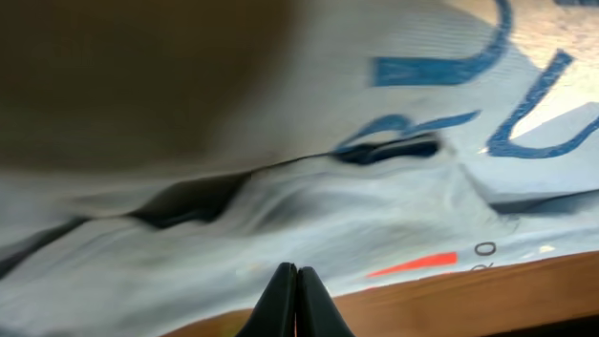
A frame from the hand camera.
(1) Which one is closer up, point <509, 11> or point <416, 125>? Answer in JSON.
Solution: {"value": "point <509, 11>"}
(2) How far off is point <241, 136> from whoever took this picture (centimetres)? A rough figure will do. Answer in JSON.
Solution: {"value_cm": 11}
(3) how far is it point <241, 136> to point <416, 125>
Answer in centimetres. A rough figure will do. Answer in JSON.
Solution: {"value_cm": 7}
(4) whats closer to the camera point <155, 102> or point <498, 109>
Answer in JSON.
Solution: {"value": "point <155, 102>"}
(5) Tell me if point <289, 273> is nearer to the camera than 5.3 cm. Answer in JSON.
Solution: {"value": false}
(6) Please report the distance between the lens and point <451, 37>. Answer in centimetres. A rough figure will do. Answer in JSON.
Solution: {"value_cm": 9}
